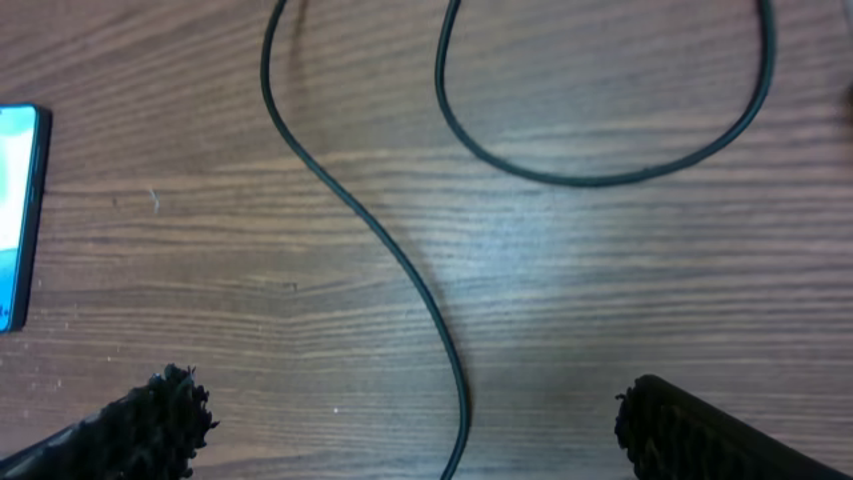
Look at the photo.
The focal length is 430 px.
<question>how much further forward from the gripper tips to the phone @ (24, 119)
(in cm) Digits only.</question>
<answer>23.1</answer>
<question>Up or down, in the image from the gripper's camera, to point the fingers at the phone @ (24, 119)?</question>
<answer>up</answer>
<question>How far apart sideways are the gripper tips and the phone @ (24, 119), and in what direction in cm? Digits only. Positive means right.</question>
<answer>-27.8</answer>
